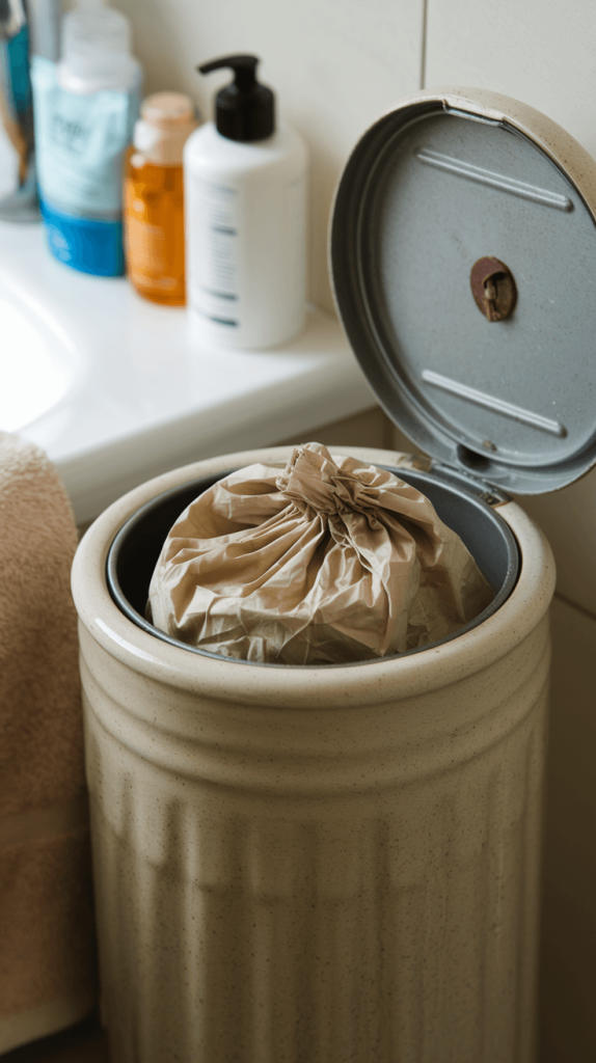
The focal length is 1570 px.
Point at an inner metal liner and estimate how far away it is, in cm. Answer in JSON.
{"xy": [441, 494], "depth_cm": 80.1}
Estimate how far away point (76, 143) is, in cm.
105.2
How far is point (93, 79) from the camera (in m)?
1.045
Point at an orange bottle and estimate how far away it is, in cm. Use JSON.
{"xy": [156, 199], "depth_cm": 101.0}
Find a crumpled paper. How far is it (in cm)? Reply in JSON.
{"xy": [314, 565], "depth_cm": 72.8}
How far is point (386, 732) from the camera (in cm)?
67.5
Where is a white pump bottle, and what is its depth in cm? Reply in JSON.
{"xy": [245, 217], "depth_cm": 93.2}
